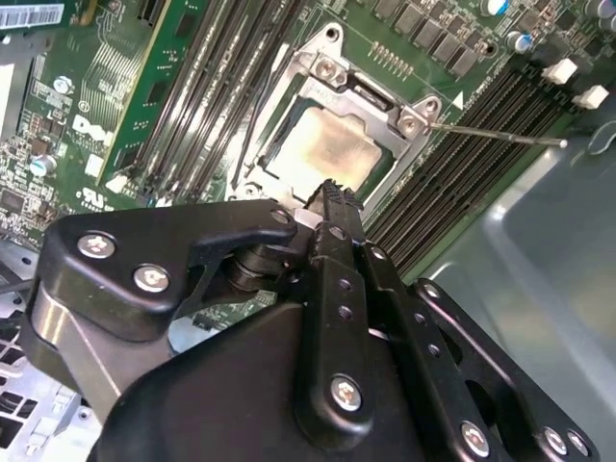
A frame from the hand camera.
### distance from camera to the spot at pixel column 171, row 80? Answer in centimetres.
16.5

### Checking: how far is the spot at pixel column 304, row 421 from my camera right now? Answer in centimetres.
6.0

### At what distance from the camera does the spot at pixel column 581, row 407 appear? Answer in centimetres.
12.5

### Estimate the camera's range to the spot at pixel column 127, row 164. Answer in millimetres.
176

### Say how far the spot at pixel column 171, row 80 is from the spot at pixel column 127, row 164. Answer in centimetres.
4.4

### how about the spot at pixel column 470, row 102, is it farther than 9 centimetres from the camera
Yes.

